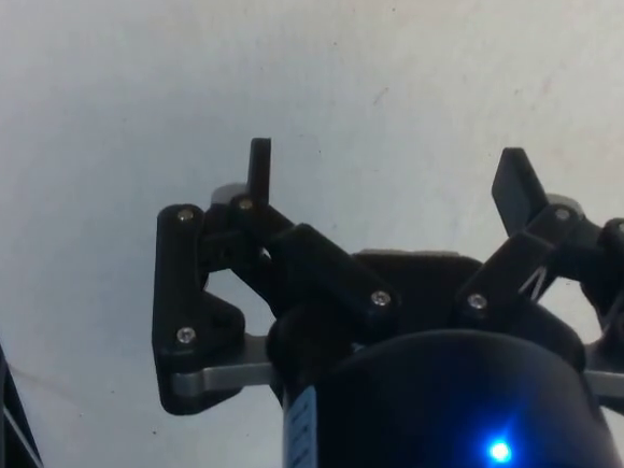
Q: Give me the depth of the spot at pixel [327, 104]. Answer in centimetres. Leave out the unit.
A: 42
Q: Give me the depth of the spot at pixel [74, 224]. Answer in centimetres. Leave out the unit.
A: 48
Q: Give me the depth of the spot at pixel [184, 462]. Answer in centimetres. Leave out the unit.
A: 64
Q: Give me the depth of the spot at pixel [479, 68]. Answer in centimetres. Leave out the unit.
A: 40
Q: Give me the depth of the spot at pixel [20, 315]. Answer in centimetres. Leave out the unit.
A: 54
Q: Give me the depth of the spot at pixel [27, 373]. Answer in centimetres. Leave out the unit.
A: 58
